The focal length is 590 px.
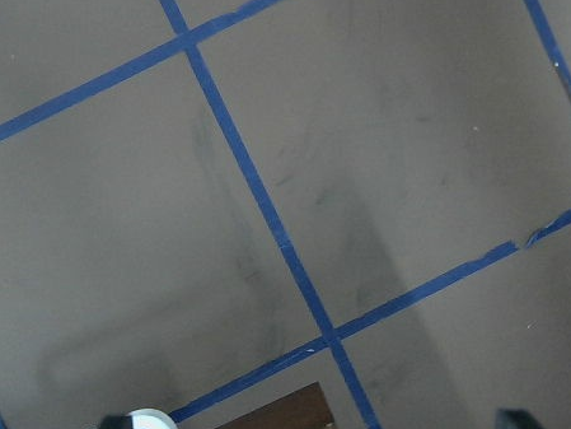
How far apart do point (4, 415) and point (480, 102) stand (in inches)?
16.36

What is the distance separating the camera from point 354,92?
0.425 m

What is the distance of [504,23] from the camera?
16.96 inches

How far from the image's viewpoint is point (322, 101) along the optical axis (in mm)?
424

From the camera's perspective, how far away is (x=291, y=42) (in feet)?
1.370

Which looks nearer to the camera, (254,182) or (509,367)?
(254,182)

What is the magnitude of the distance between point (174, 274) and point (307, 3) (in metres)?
0.216

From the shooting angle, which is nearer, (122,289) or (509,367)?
(122,289)

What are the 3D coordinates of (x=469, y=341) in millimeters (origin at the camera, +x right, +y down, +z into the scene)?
(140, 96, 451)

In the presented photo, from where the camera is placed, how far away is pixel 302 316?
437mm

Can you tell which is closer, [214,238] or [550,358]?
[214,238]

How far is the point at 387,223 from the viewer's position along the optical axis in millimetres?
437

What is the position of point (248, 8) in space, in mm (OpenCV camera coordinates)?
(-26, -146, 412)

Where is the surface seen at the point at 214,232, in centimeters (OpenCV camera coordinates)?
(-5.2, 1.3, 42.5)

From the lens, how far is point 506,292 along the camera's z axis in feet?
1.478

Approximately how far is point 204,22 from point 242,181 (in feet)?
0.378

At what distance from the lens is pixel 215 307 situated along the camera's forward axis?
16.95 inches

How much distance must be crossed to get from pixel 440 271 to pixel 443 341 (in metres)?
0.054

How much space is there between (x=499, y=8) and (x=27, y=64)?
339 millimetres

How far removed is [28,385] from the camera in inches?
16.65

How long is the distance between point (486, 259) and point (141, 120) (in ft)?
0.898
